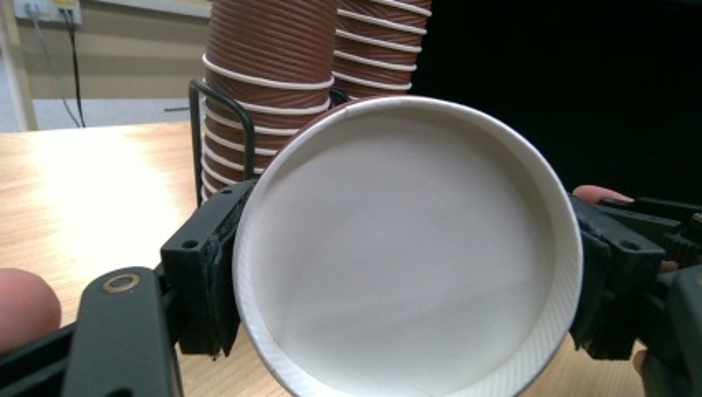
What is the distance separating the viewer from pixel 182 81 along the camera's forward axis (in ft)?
5.341

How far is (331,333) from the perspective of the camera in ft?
0.262

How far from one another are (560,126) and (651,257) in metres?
0.600

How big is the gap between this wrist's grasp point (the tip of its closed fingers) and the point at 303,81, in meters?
0.141

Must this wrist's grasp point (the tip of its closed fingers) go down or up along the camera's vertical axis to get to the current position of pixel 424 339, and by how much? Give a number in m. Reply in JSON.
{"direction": "down", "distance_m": 0.024}

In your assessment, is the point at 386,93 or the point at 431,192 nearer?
the point at 431,192

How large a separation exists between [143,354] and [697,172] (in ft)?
2.193

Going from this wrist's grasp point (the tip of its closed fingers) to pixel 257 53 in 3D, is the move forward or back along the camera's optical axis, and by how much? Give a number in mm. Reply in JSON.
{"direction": "forward", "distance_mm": 94}

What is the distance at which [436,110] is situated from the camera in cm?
7.2

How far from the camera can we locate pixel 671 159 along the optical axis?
1.641 feet

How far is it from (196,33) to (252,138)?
1.641 meters

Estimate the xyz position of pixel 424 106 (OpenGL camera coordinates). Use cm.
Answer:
(1.5, 1.8, -7.2)

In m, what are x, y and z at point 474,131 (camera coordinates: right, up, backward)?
(0.026, 0.014, -0.074)

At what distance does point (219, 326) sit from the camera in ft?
0.248

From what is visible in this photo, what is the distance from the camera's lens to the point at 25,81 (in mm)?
1251

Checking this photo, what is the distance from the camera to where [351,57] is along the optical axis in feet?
0.930

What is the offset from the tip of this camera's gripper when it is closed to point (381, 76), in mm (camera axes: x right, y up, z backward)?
(15, 107, -179)

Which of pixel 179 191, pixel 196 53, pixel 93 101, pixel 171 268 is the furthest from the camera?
pixel 196 53

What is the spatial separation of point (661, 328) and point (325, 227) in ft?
0.217

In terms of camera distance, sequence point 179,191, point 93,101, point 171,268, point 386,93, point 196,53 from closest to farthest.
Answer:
point 171,268 < point 386,93 < point 179,191 < point 93,101 < point 196,53

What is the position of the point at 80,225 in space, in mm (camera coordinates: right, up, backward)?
(-213, -21, -281)

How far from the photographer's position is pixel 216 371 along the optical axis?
7.91 inches

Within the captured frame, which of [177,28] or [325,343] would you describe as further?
[177,28]

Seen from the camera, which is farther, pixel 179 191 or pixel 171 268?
pixel 179 191

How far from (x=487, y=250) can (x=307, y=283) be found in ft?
0.133

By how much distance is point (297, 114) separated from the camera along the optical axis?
0.753 ft

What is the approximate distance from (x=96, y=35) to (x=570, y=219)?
5.613 feet
